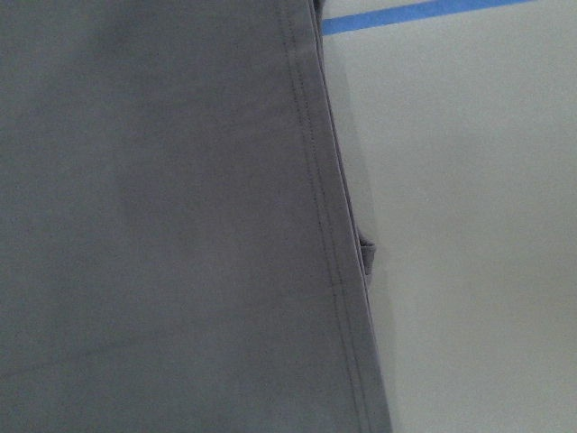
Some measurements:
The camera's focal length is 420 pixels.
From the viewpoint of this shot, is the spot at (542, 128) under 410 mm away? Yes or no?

yes

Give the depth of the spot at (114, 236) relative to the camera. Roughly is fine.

around 294 mm

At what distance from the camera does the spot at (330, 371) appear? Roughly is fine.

around 274 mm

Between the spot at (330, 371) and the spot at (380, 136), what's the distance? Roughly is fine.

around 156 mm

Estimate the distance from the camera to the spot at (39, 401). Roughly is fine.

around 306 mm

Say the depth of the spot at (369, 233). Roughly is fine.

around 270 mm

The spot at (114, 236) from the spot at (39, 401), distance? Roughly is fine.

around 137 mm

